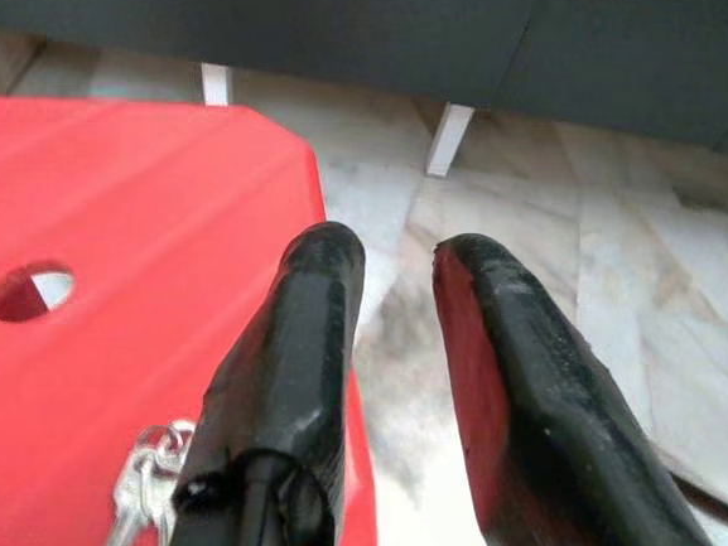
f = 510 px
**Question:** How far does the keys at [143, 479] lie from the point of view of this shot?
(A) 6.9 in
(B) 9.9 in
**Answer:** A

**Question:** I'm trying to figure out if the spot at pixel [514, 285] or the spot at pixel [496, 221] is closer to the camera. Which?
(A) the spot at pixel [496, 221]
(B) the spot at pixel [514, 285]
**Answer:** B

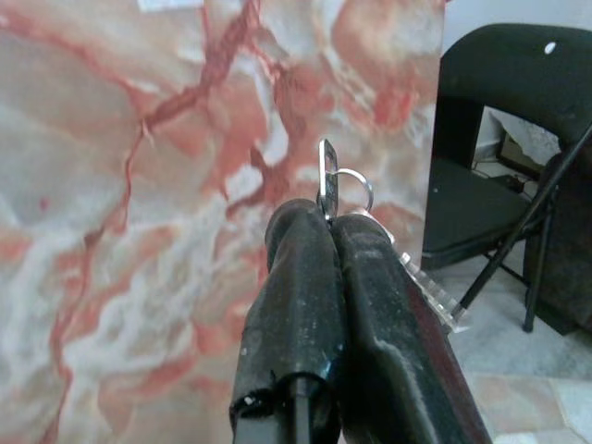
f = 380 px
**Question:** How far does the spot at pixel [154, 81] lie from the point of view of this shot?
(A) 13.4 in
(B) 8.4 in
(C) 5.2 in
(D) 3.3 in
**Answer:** B

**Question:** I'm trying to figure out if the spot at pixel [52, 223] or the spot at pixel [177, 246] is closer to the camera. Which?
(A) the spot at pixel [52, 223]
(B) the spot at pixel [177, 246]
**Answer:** A

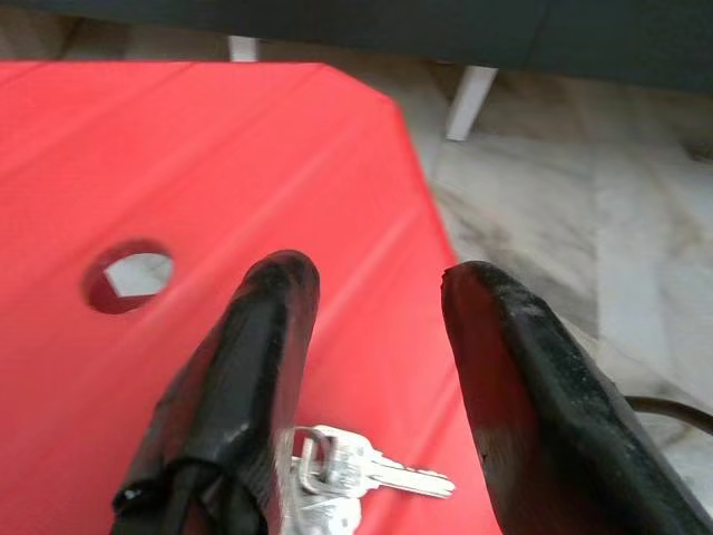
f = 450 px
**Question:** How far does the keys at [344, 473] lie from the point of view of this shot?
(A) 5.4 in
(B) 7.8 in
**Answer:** A

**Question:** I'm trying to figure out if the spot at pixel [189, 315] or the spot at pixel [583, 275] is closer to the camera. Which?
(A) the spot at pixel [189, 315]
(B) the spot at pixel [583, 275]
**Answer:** A

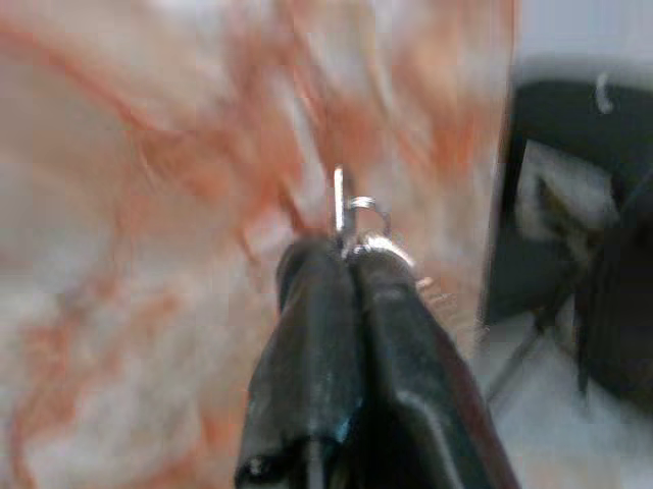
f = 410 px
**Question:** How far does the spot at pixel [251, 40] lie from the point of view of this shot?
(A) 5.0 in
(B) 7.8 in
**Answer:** B

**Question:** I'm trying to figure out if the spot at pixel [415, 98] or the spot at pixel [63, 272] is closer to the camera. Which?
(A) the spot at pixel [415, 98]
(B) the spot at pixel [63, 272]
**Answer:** B

